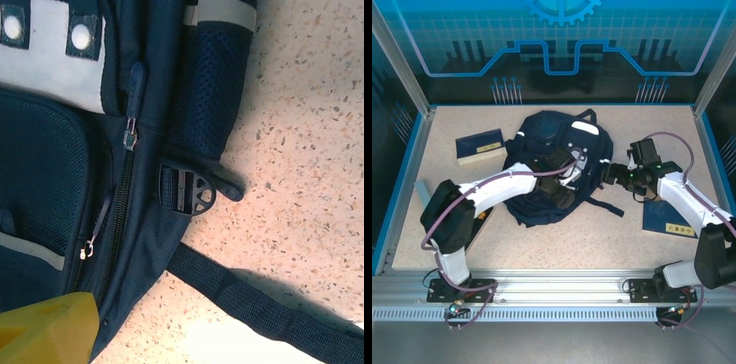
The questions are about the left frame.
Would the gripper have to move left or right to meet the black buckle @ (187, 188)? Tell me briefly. My answer: left.
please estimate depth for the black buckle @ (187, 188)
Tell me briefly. 17.9 centimetres, roughly.
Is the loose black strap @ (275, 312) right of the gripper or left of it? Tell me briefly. Going by the photo, right.
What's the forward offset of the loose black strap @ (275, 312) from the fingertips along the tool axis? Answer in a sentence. It's 7.0 centimetres.
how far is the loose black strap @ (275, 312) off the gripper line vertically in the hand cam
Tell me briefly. Target offset 7.9 centimetres down.
